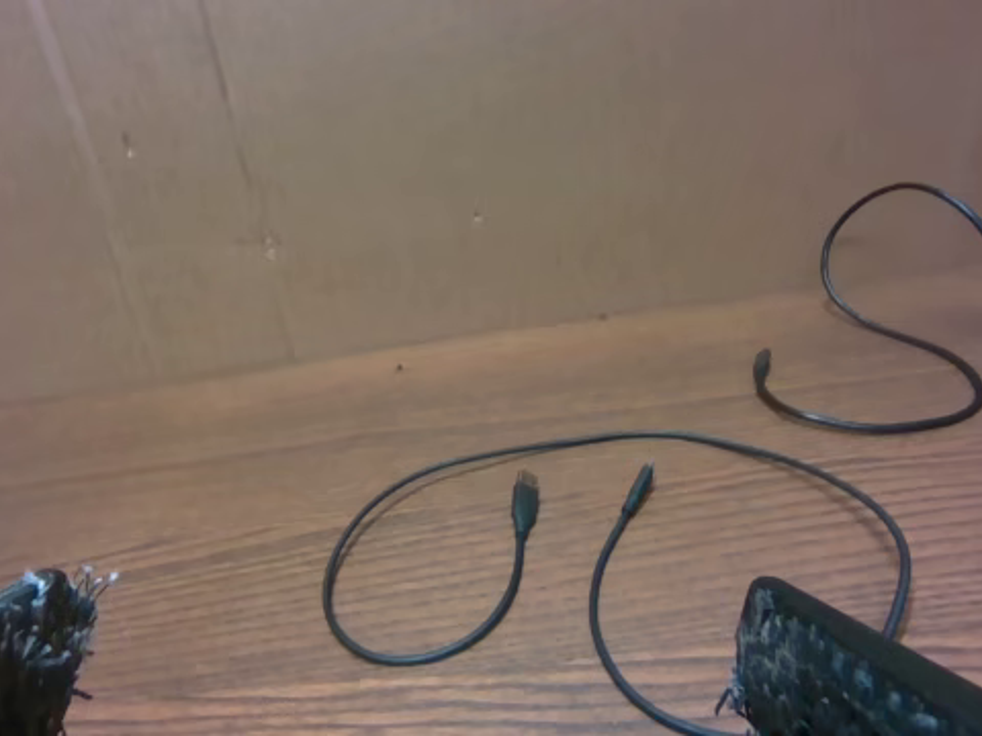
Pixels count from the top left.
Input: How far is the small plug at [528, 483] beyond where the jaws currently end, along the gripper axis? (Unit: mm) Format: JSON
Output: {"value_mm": 267}
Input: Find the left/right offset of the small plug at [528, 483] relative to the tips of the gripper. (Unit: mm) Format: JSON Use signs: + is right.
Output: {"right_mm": 65}
